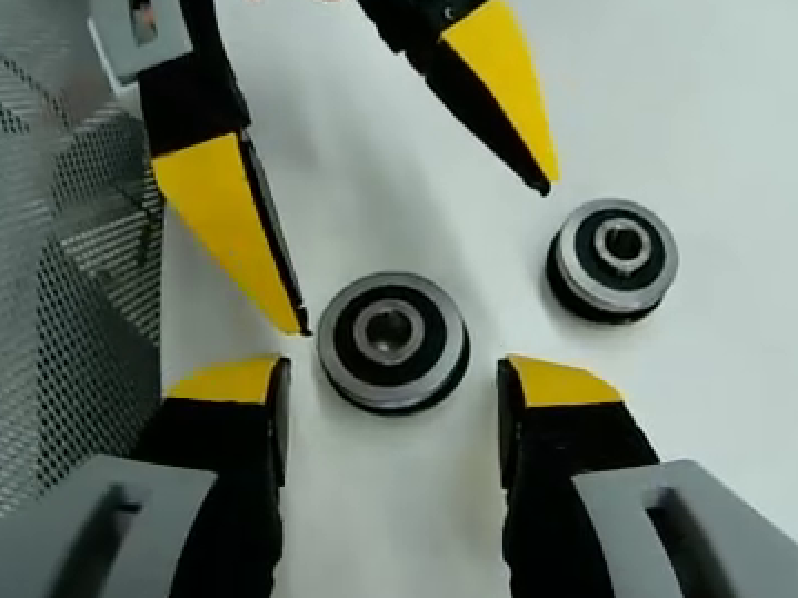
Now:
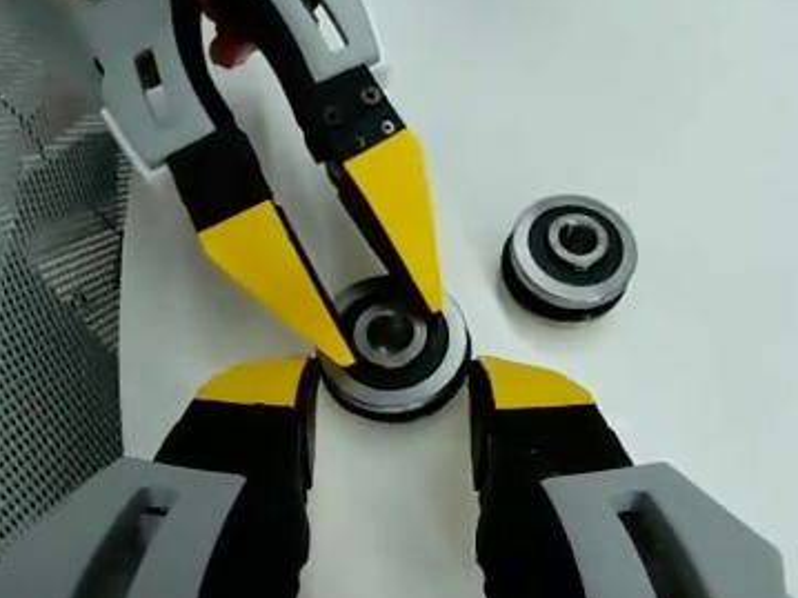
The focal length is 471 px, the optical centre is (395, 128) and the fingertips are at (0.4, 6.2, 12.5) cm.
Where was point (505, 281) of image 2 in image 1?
[549, 282]
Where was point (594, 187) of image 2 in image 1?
[636, 189]
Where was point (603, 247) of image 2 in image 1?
[647, 253]
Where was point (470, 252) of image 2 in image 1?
[515, 252]
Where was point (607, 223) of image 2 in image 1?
[651, 228]
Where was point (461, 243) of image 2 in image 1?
[507, 242]
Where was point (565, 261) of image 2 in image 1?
[610, 265]
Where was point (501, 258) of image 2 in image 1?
[546, 260]
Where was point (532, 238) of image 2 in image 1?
[578, 241]
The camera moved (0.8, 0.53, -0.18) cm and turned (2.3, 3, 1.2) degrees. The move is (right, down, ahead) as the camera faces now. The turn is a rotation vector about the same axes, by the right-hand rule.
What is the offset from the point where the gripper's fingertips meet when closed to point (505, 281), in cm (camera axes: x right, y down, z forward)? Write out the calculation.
Match in image 1: (549, 282)
Lens distortion: too large to triangulate
Estimated depth: about 14.3 cm
Right of the camera: about 3.5 cm
Down from the camera: about 4.9 cm
From the fingertips = (right, down, depth) - fingertips = (3.5, 4.9, 14.3) - (0.4, 6.2, 12.5) = (3.1, -1.3, 1.8) cm
Would closing now pinch that exact spot? no
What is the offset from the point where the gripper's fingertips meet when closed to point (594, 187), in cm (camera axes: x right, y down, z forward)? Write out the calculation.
Match in image 1: (636, 189)
Lens distortion: large, but it has little effect on this depth
With the camera's turn undone = (636, 189) rotated by (-2.3, -3, -1.2) degrees = (608, 202)
Disparity in y = 202 - 187 = 15 px
Pixels from centre = 202 - 128 = 74 px
Depth = (focal length * move down - pixels from centre * move ahead) / disparity = (471 * 0.53 - 74 * (-0.18)) / 15 = (249.63 - (-13.32)) / 15 = 262.95 / 15 = 17.5 cm
Right of the camera: about 7.9 cm
Down from the camera: about 2.4 cm
From the fingertips = (right, down, depth) - fingertips = (7.9, 2.4, 17.5) - (0.4, 6.2, 12.5) = (7.5, -3.8, 5.0) cm
Would closing now pinch that exact spot? no
